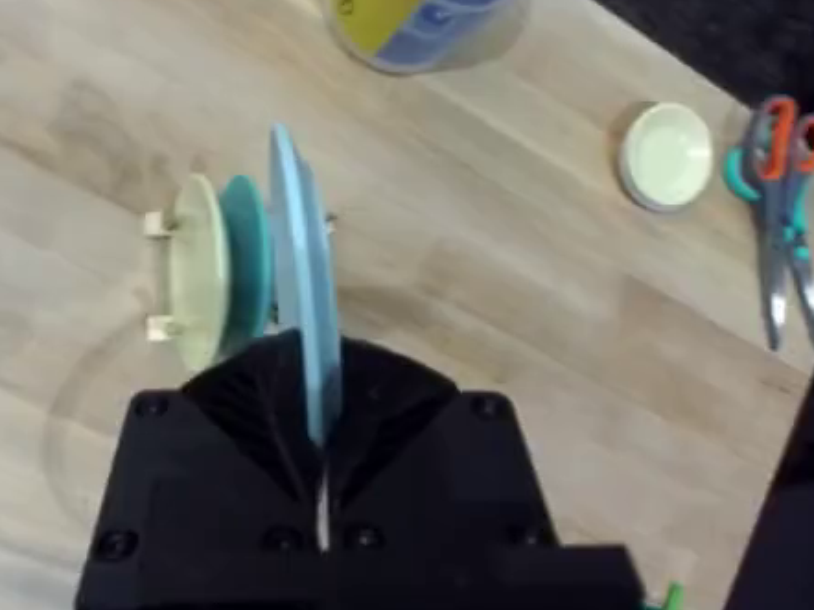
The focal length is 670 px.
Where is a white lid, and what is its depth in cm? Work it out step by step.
Position in the image: (667, 153)
Opposite edges: (663, 102), (663, 211)
Apparent span = 211 - 102 = 109 px
Actual span ≈ 8.5 cm
Distance from the camera = focal length × actual span / apparent span = 670 × 8.5 / 109 = 52.2 cm
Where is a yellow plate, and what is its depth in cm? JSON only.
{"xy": [201, 277], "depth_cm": 38.6}
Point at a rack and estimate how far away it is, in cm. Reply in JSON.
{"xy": [161, 227], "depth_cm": 43.4}
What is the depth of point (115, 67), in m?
0.44
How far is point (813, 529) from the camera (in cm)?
85.4
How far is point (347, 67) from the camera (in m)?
0.48
